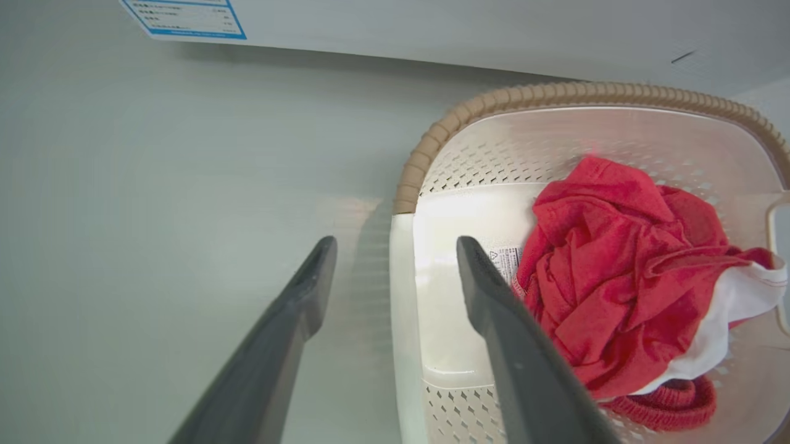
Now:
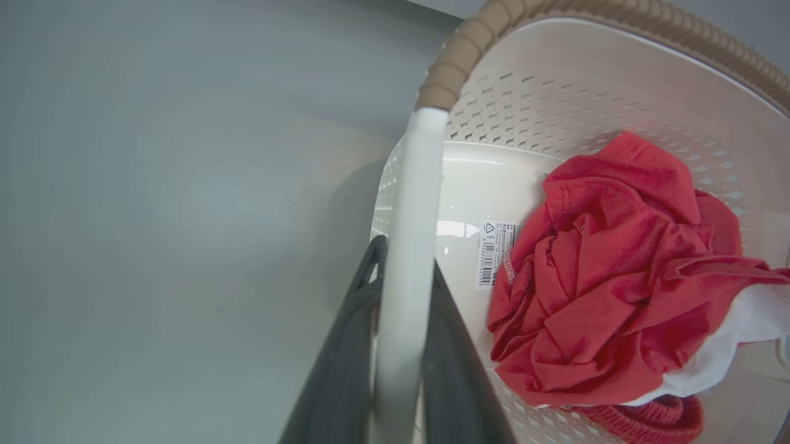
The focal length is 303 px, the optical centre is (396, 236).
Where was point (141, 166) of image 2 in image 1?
[204, 260]
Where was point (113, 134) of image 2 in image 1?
[180, 239]
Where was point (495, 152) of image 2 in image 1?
[484, 190]
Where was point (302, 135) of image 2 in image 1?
[321, 211]
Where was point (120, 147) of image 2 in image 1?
[186, 248]
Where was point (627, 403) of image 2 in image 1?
[635, 393]
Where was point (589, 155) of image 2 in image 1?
[562, 179]
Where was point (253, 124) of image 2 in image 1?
[283, 210]
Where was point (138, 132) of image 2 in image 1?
[198, 234]
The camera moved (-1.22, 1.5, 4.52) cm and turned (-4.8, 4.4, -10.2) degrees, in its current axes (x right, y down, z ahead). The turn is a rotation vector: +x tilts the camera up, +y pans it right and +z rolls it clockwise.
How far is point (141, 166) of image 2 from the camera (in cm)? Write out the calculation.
Match in image 1: (204, 260)
Lens distortion: too large to triangulate
Estimated depth ~ 18.9 cm
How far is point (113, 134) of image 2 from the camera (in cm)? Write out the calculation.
Match in image 1: (180, 239)
Lens distortion: too large to triangulate
Estimated depth ~ 18.3 cm
